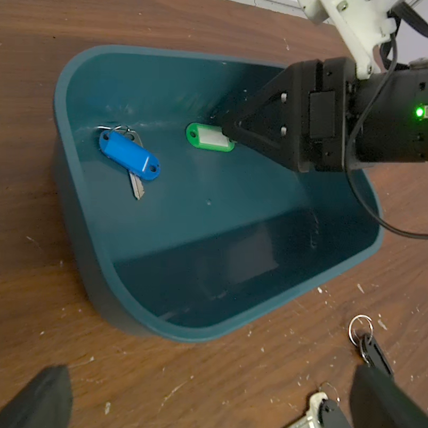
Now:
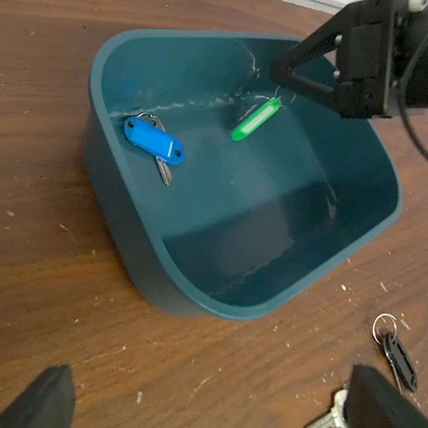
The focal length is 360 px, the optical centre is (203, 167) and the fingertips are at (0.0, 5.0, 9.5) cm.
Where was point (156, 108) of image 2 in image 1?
[133, 123]
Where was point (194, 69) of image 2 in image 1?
[166, 86]
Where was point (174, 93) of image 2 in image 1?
[150, 109]
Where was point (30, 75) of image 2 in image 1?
out of view
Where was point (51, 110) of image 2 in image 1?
[19, 121]
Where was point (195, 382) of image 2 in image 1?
[166, 390]
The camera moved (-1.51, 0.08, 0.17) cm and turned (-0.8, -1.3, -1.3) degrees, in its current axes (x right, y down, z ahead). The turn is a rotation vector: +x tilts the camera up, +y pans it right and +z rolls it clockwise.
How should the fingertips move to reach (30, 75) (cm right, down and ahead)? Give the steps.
Same point in image 1: out of view, so can't triangulate
Depth by eye ≈ 24.5 cm
Right of the camera ≈ -11.8 cm
Down from the camera ≈ -5.9 cm
From the fingertips = (right, down, depth) - fingertips = (-11.8, -5.9, 24.5) - (0.0, 5.0, 9.5) = (-11.8, -10.9, 15.0) cm
Between the fingers? no
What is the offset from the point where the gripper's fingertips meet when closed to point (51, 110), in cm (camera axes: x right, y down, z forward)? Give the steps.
Same point in image 1: (19, 121)
Lens distortion: small
Corrected for the turn = (19, 121) rotated by (0.8, 1.3, 1.3) degrees = (30, 112)
Shift in x = 30 - 51 = -21 px
Pixels from centre = 30 - 203 = -173 px
Depth = (focal length * move right - pixels from centre * move ahead) / shift = (360 * (-1.51) - (-173) * 0.17) / (-21) = (-543.6 - (-29.41)) / (-21) = -514.19 / (-21) = 24.5 cm
Right of the camera ≈ -10.4 cm
Down from the camera ≈ -3.6 cm
From the fingertips = (right, down, depth) - fingertips = (-10.4, -3.6, 24.5) - (0.0, 5.0, 9.5) = (-10.4, -8.6, 15.0) cm
Between the fingers? no
